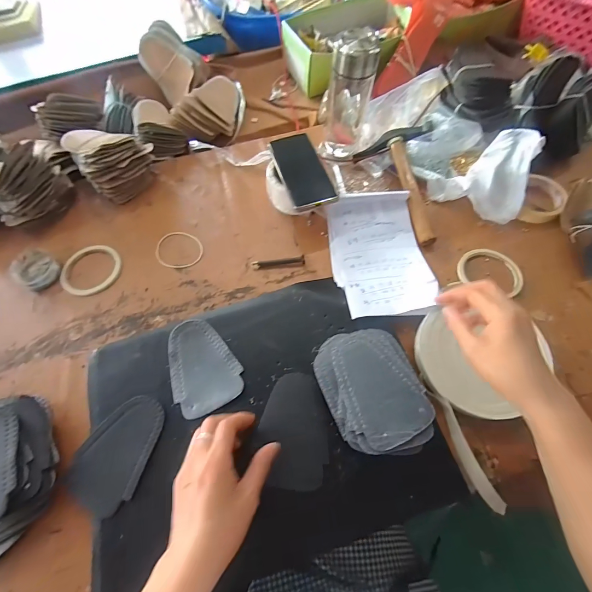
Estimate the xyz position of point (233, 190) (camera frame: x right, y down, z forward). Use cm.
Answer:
(-11.8, -19.9, 59.3)

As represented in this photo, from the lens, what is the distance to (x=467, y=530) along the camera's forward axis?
0.940 m

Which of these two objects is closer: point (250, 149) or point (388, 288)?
point (388, 288)

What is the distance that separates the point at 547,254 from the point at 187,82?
0.752 meters

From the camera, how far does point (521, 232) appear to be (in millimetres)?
512

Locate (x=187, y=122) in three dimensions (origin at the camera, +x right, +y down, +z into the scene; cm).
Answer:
(-22.1, -35.6, 64.2)

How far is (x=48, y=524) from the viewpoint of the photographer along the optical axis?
1.189 ft

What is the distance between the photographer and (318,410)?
1.269ft

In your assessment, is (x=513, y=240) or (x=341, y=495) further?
(x=513, y=240)

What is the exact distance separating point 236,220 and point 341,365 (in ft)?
1.077

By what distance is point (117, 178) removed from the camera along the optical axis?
0.547 m

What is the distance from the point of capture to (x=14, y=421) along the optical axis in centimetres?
37.5

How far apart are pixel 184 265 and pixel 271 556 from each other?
0.430 m

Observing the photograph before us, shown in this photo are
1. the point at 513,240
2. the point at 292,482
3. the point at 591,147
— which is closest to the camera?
the point at 292,482

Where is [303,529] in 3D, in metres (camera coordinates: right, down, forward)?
(0.011, 0.313, 0.420)

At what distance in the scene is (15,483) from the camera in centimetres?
33.9

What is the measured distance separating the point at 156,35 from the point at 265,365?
705mm

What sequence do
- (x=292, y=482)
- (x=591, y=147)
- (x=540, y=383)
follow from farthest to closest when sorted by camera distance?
(x=591, y=147) → (x=292, y=482) → (x=540, y=383)

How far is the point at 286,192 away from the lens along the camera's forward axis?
20.02 inches

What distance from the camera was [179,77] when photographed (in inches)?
26.19

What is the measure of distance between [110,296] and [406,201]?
1.666ft

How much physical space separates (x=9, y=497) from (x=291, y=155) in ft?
1.886

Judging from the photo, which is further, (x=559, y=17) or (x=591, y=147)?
(x=559, y=17)
